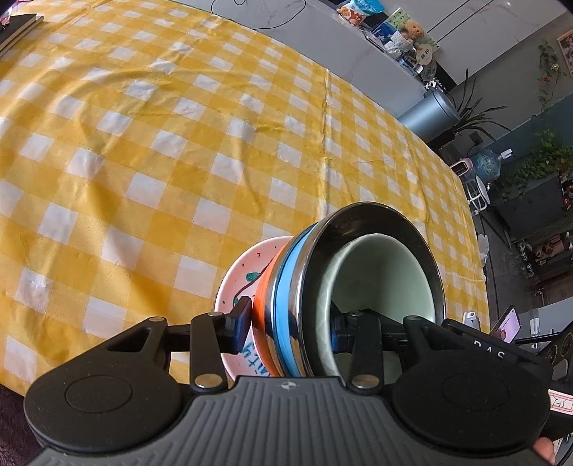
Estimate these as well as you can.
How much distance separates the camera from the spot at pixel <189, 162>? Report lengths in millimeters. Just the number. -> 227
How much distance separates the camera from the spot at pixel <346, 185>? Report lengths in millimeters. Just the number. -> 334
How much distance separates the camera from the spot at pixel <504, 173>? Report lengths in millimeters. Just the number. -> 1942
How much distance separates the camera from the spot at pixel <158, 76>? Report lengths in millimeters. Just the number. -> 239
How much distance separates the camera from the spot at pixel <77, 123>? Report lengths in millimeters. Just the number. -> 174
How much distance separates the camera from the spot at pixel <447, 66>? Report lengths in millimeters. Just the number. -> 1311
